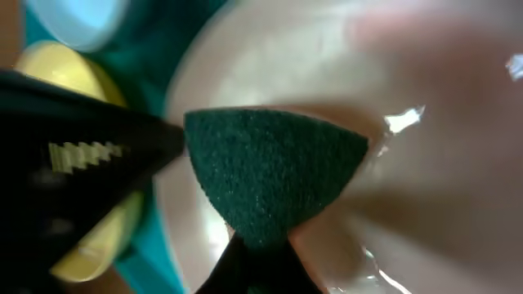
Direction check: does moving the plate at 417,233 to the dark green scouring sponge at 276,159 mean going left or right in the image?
left
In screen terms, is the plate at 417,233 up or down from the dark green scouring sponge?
down
